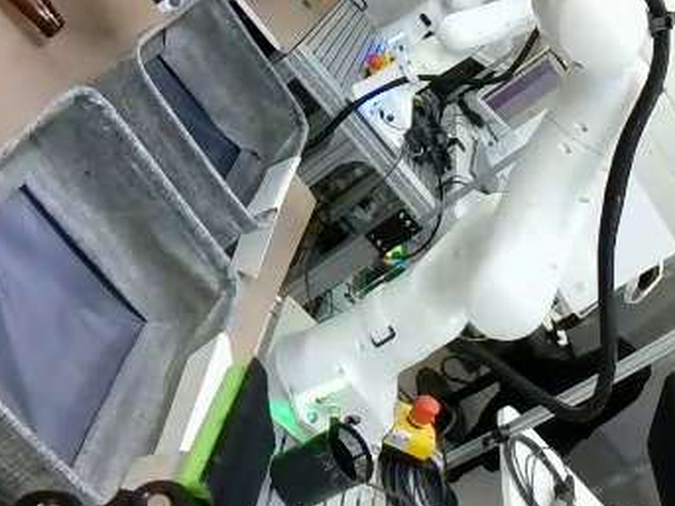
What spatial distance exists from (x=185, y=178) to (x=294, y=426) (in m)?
0.377

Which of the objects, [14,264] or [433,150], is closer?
[14,264]

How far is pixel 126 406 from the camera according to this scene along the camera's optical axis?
1.709 ft

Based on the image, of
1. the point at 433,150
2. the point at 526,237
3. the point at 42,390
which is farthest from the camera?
the point at 433,150

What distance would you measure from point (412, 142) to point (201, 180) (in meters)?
0.827

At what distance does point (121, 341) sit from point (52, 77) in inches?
12.04

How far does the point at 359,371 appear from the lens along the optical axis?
814 mm

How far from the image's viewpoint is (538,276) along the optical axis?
0.697m

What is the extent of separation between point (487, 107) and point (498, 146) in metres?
0.106

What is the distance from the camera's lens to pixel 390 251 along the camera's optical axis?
4.493 feet

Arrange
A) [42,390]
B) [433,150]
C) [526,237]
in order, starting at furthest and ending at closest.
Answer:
1. [433,150]
2. [526,237]
3. [42,390]

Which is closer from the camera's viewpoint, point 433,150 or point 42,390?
point 42,390

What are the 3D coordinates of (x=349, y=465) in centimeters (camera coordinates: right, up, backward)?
(1.1, -23.8, -77.6)

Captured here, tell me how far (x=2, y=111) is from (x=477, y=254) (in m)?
0.495

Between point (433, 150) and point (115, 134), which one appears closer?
point (115, 134)

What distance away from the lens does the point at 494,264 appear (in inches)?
27.90

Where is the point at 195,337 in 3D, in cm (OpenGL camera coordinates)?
(-11.4, -6.8, -56.6)

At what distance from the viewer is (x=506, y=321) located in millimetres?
713

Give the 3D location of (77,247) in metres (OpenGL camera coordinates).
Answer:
(-0.213, 0.003, -0.560)

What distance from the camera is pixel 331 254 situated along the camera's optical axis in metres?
1.358

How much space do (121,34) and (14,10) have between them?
0.183 m

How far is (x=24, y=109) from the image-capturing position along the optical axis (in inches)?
24.61

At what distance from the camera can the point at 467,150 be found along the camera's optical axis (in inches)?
55.78
